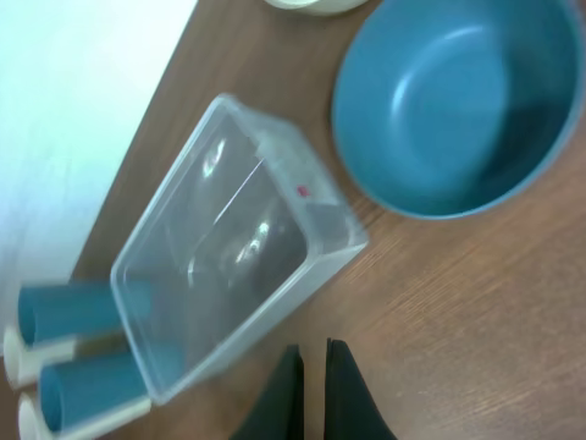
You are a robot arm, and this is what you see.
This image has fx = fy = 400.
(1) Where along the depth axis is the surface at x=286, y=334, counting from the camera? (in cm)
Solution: approximately 45.3 centimeters
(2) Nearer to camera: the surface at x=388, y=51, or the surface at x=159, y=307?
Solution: the surface at x=388, y=51
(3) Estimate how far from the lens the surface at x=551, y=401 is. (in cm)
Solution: approximately 27.9 centimeters
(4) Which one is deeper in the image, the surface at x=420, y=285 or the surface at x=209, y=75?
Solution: the surface at x=209, y=75
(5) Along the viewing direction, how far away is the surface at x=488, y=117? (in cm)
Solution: approximately 30.0 centimeters
